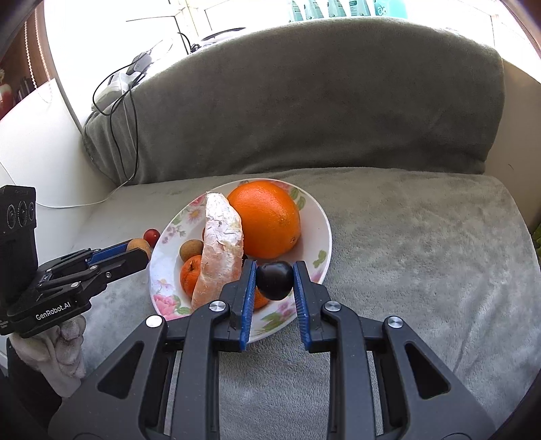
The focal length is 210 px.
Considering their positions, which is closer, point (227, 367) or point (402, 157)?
point (227, 367)

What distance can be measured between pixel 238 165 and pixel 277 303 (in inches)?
9.55

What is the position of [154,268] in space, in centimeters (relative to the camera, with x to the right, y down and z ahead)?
(-12.0, 5.5, 18.4)

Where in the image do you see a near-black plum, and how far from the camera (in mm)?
(275, 279), 114 mm

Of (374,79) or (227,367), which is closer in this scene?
(227,367)

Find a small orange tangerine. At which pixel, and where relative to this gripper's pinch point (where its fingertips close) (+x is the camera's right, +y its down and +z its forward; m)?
(190, 278), offset (-0.069, 0.017, 0.031)

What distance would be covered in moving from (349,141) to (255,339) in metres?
0.250

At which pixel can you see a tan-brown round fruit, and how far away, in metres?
(191,249), 0.192 metres

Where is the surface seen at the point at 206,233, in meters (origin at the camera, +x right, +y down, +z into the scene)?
(-0.043, 0.013, 0.133)

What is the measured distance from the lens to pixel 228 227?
140mm

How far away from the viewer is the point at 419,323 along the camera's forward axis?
0.114m

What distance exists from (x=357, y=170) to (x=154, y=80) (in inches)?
12.86

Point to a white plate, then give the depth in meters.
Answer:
[323,217], 0.175 meters

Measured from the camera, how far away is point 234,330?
68mm

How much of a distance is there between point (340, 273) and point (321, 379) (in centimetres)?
9.0

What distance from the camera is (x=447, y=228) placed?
157 millimetres

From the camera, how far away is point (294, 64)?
19.5 cm

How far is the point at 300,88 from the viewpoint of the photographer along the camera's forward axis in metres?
0.218

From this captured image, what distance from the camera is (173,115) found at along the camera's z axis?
278 mm

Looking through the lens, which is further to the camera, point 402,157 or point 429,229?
point 402,157

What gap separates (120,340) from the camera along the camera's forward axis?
156 mm
